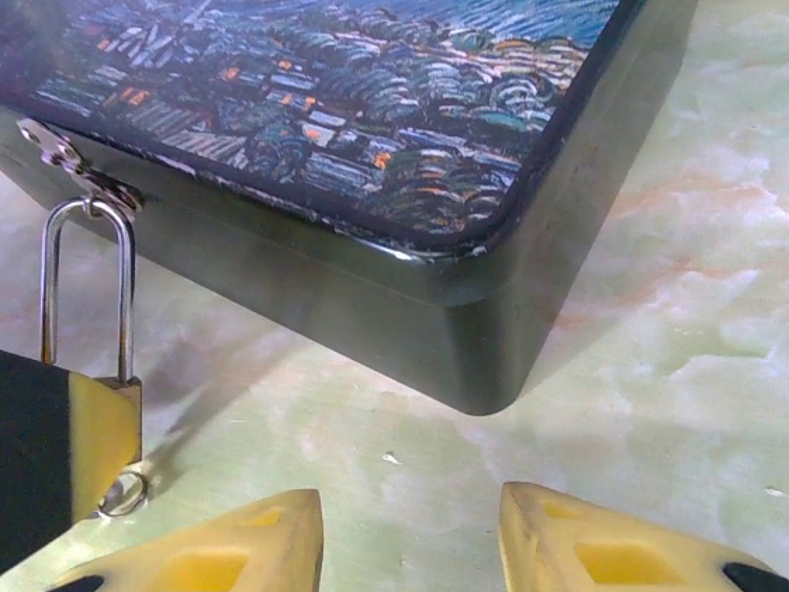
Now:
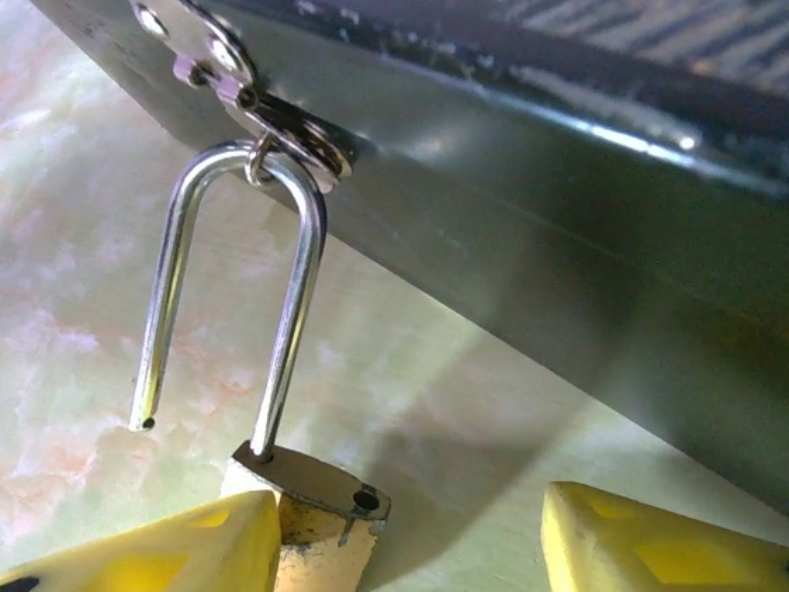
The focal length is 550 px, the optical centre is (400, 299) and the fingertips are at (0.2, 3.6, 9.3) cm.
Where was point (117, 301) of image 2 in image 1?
out of view
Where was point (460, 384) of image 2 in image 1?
[201, 321]
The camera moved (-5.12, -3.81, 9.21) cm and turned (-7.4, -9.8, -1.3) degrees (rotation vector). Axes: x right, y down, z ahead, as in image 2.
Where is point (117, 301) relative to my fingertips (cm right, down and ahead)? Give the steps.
Same point in image 1: out of view, so can't triangulate
Estimated depth: about 16.4 cm
Right of the camera = (x - centre x) * depth / focal length = (117 - 400) * 16.4 / 550 = -8.4 cm
Down from the camera = (y - centre y) * depth / focal length = (301 - 299) * 16.4 / 550 = 0.1 cm
From the fingertips = (right, down, depth) - fingertips = (-8.4, 0.1, 16.4) - (0.2, 3.6, 9.3) = (-8.6, -3.5, 7.1) cm
Is that point where the fingertips would close? no
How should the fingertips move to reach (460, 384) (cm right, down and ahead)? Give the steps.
Same point in image 1: (201, 321)
Lens distortion: small
Corrected for the turn = (201, 321) rotated by (7.4, 9.8, 1.3) degrees = (302, 247)
Parallax in x = 302 - 460 = -158 px
Pixels from centre = 302 - 400 = -98 px
Depth = (focal length * move right - pixels from centre * move ahead) / parallax = (550 * (-5.12) - (-98) * 9.21) / (-158) = (-2816 - (-902.58)) / (-158) = -1913.42 / (-158) = 12.1 cm
Right of the camera = (x - centre x) * depth / focal length = (460 - 400) * 12.1 / 550 = 1.3 cm
Down from the camera = (y - centre y) * depth / focal length = (384 - 299) * 12.1 / 550 = 1.9 cm
From the fingertips = (right, down, depth) - fingertips = (1.3, 1.9, 12.1) - (0.2, 3.6, 9.3) = (1.1, -1.7, 2.8) cm
Is that point where the fingertips would close? no
